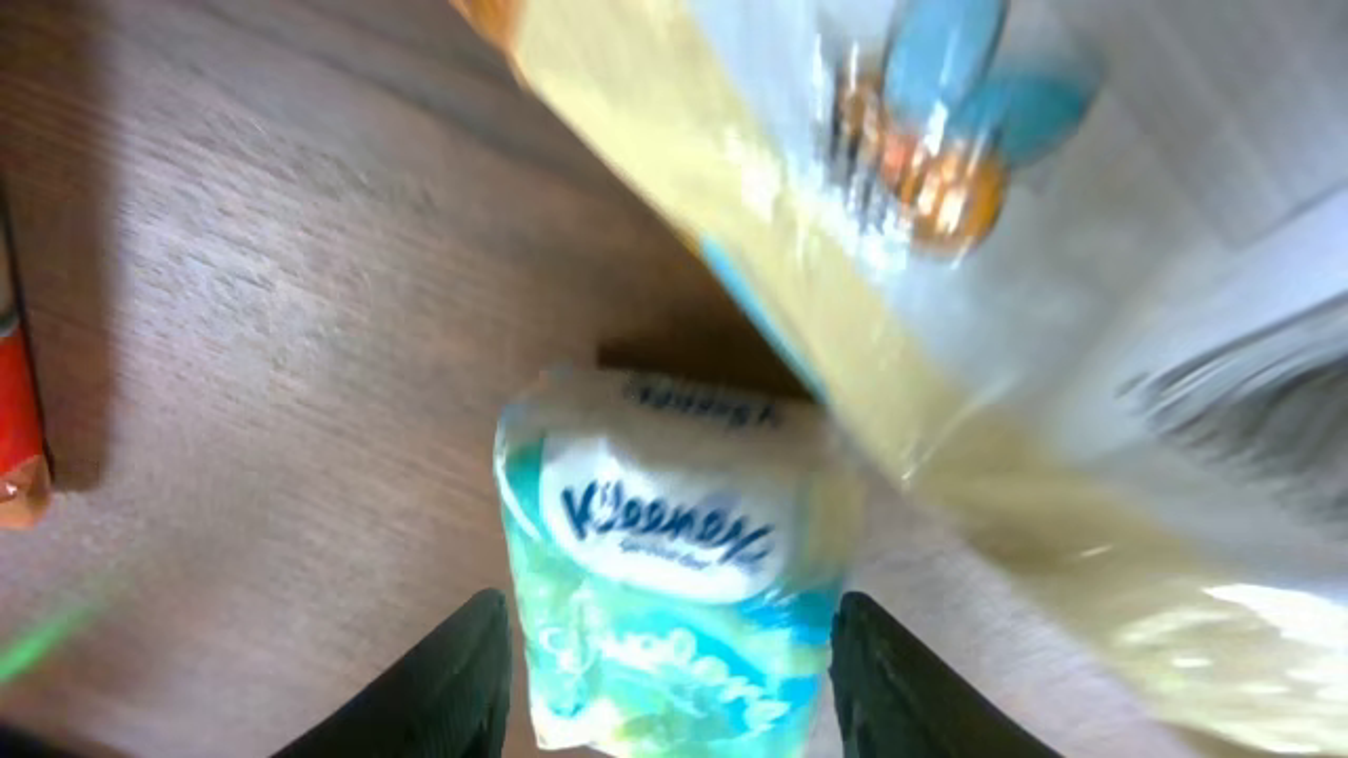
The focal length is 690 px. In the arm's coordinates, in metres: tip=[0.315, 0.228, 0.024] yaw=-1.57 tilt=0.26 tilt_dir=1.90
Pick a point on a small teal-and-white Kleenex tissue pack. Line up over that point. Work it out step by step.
Small teal-and-white Kleenex tissue pack: at (675, 569)
Going straight down, the gripper lands at: (668, 622)
Offset right in the image ~ 0.001 m
Offset up in the image ~ 0.010 m
Image right, in the arm's axes = (cos(yaw), sin(yaw)) = (cos(-1.57), sin(-1.57)) = (0.001, -1.000)
Image up, in the arm's axes = (-sin(yaw), cos(yaw)) = (1.000, 0.001)
Move = offset right * image right + offset up * image up = 0.001 * (0.001, -1.000) + 0.010 * (1.000, 0.001) = (0.010, -0.001) m
Target = tip + move = (0.315, 0.228) + (0.010, -0.001) = (0.325, 0.227) m
Distance to move = sqrt(0.010**2 + (-0.001)**2) = 0.010 m
Lined up before the move (within 0.02 m)? 0.010 < 0.02, so yes
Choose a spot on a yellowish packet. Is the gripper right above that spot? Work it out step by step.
Yellowish packet: at (845, 274)
Going straight down, the gripper lands at: (668, 622)
Offset right in the image ~ 0.018 m
Offset up in the image ~ 0.042 m
Image right, in the arm's axes = (cos(yaw), sin(yaw)) = (cos(-1.57), sin(-1.57)) = (0.001, -1.000)
Image up, in the arm's axes = (-sin(yaw), cos(yaw)) = (1.000, 0.001)
Move = offset right * image right + offset up * image up = 0.018 * (0.001, -1.000) + 0.042 * (1.000, 0.001) = (0.042, -0.018) m
Target = tip + move = (0.315, 0.228) + (0.042, -0.018) = (0.357, 0.210) m
Distance to move = sqrt(0.042**2 + (-0.018)**2) = 0.046 m
Lined up (within 0.02 m)? 0.046 >= 0.02, so no
